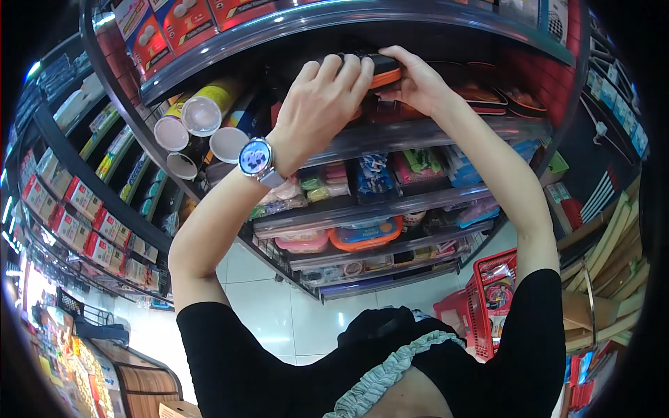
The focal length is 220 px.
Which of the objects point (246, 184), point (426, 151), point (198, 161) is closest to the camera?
point (246, 184)

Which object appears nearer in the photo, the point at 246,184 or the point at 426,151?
the point at 246,184

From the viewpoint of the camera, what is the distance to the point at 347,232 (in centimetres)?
71.6

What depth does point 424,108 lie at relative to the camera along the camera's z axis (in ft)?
0.820

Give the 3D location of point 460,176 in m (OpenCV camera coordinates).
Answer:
(0.361, -0.086, 0.498)

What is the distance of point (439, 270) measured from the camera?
1.220m

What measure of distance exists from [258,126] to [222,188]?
0.483 feet

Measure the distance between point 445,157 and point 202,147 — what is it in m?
0.610

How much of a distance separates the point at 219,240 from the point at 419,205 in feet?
1.824

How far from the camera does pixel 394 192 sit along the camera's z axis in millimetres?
583

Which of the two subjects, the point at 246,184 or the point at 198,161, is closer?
the point at 246,184

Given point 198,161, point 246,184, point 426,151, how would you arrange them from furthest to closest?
point 426,151 → point 198,161 → point 246,184

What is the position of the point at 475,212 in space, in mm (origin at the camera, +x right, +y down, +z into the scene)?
(552, 19, 666)

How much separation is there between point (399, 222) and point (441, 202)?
0.163 m

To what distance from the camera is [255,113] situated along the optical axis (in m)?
0.329

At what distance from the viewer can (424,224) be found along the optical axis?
0.755 metres

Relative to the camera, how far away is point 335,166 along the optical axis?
0.617m

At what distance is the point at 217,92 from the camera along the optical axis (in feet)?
0.809

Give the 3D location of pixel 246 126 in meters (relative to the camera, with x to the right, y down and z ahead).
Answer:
(-0.125, -0.124, 0.296)

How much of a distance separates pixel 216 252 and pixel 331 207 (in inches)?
15.99

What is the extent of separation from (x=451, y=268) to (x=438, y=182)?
3.194 feet

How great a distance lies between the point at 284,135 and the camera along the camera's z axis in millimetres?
220
